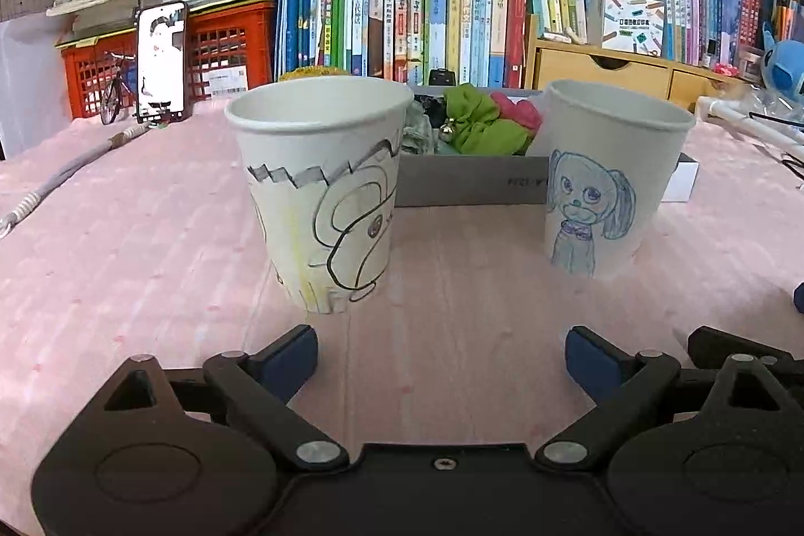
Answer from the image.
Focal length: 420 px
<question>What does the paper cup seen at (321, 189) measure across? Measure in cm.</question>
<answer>About 6.0 cm across.</answer>
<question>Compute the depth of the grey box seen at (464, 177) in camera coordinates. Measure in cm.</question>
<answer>Close to 26.3 cm.</answer>
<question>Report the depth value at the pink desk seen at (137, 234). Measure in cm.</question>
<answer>Approximately 22.1 cm.</answer>
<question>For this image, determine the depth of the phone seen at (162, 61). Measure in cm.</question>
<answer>Somewhere near 43.0 cm.</answer>
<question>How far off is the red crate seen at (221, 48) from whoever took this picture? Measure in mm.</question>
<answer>488 mm.</answer>
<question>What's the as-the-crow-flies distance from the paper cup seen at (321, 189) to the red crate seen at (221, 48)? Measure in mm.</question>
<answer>~495 mm</answer>
